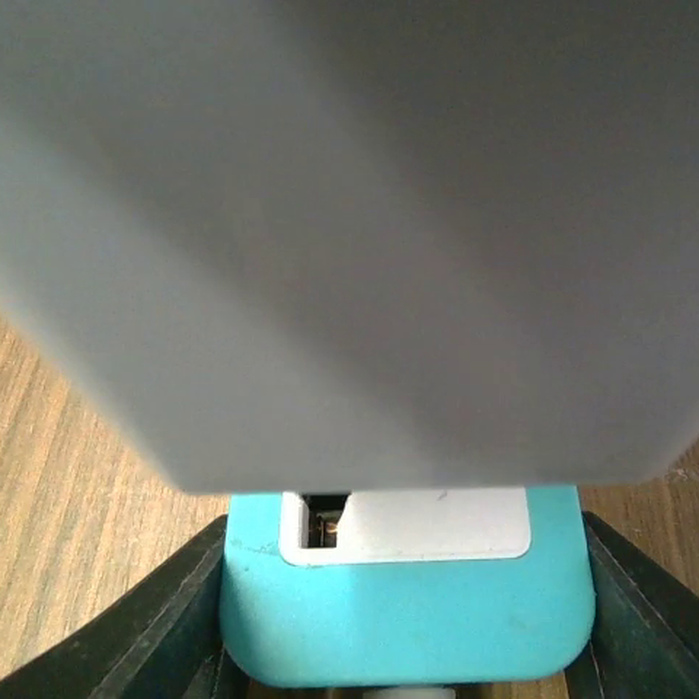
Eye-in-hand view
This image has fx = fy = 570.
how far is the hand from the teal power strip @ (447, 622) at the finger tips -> approx. 2.7 cm
